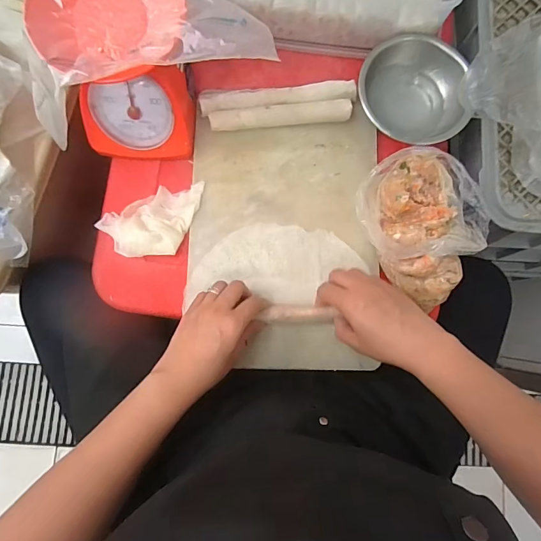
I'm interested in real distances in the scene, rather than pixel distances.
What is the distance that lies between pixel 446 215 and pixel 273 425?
0.306 meters

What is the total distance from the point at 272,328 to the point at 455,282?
23.5 centimetres

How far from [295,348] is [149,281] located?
0.709 feet

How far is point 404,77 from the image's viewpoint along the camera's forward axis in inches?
20.82

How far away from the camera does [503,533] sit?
0.227m

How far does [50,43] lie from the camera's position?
395 millimetres

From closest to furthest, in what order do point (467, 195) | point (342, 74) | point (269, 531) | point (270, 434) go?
point (269, 531), point (270, 434), point (467, 195), point (342, 74)

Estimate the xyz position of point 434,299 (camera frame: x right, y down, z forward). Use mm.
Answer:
(206, 36, 467)

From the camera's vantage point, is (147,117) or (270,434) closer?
(270,434)

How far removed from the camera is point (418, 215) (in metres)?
0.452

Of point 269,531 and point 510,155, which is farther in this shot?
point 510,155

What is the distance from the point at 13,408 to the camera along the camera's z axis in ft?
3.453

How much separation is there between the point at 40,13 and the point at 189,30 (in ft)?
0.538

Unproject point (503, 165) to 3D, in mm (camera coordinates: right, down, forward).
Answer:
(309, -140, 496)

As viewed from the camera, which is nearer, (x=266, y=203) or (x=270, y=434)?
(x=270, y=434)

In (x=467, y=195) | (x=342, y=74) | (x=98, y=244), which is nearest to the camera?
(x=467, y=195)

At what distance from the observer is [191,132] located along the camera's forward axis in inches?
20.83

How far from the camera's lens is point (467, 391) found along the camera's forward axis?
1.191 ft

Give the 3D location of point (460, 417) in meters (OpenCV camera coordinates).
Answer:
(0.187, 0.145, 0.367)

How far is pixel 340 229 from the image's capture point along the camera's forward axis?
51.5 cm

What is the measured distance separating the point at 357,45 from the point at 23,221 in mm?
532

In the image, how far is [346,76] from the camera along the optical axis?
0.559 m

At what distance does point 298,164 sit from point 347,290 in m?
0.212
